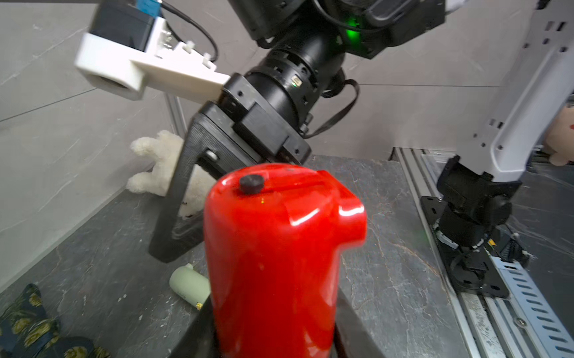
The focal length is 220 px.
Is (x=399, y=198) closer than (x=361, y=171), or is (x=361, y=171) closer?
(x=399, y=198)

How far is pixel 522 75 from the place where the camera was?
0.269 m

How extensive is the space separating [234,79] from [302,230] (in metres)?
0.102

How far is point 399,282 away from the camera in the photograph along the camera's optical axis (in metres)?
0.377

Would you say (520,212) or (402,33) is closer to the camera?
(402,33)

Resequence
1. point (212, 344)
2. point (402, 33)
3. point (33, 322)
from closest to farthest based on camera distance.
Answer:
point (212, 344), point (402, 33), point (33, 322)

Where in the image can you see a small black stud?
(251,183)

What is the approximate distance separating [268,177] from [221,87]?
97 mm

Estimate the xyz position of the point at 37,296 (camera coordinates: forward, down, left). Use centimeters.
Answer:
(33.3, 16.9, 38.4)

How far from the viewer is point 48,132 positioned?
42.4cm

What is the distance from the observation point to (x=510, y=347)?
0.312m

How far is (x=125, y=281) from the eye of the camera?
0.377 meters

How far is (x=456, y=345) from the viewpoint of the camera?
31.2cm

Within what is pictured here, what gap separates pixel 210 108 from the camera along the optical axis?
12.7 centimetres

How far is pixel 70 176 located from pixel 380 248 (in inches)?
26.16

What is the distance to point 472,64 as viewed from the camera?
56.2 centimetres

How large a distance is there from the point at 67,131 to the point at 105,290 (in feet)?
1.103

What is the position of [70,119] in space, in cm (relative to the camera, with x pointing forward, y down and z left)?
(45.9, -12.4, 47.7)
